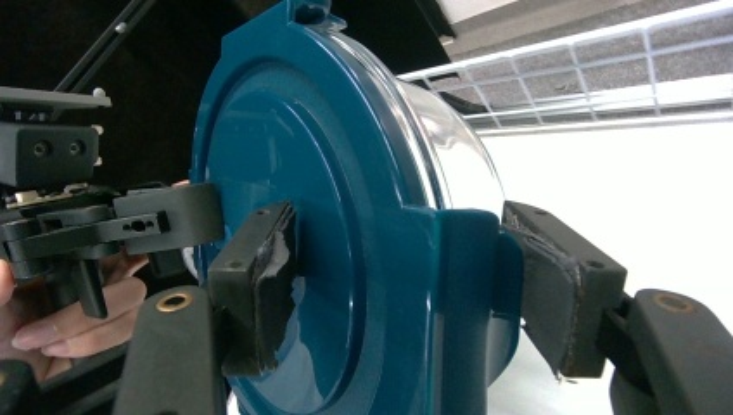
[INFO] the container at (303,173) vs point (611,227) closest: the container at (303,173)
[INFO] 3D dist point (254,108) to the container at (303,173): 5 cm
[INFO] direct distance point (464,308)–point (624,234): 33 cm
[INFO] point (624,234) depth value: 33 cm
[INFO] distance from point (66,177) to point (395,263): 21 cm
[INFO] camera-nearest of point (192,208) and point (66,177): point (192,208)
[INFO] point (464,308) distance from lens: 7 cm
